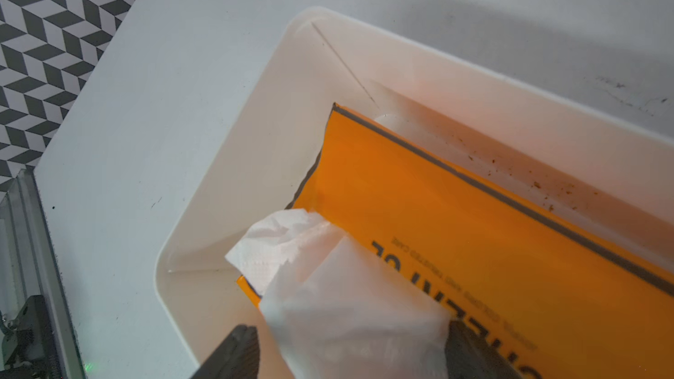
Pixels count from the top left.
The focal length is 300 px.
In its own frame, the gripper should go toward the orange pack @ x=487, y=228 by two inches right and one inch up.
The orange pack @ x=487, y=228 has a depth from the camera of four inches.
